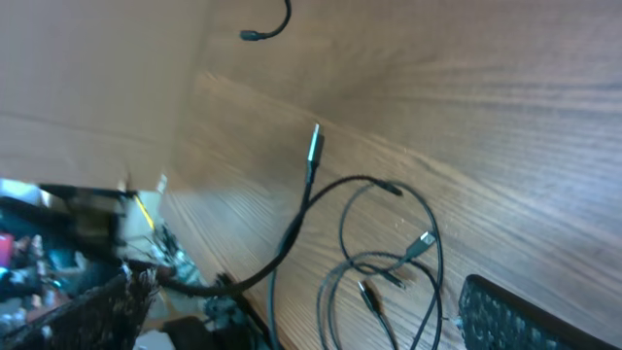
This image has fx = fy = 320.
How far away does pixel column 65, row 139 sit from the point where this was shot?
Somewhere near 28.4 in.
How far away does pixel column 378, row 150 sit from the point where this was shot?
Somewhere near 16.8 in.
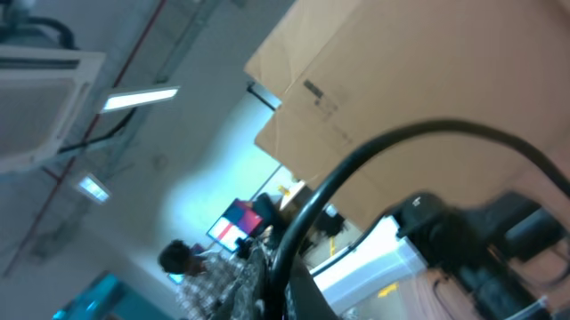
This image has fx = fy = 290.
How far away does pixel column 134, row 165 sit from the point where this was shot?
Somewhere near 135.5 in.
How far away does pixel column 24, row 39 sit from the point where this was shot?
Somewhere near 61.0 in.
